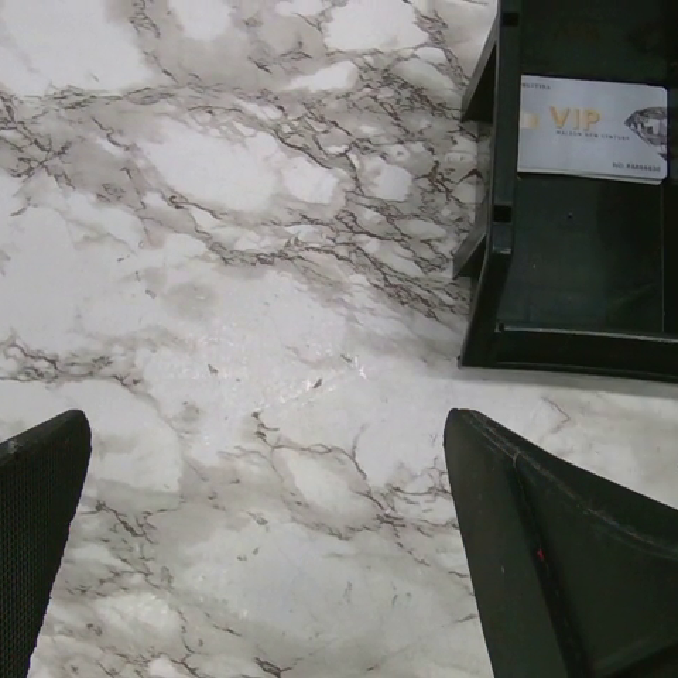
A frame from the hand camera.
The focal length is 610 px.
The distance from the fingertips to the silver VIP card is 282 millimeters.
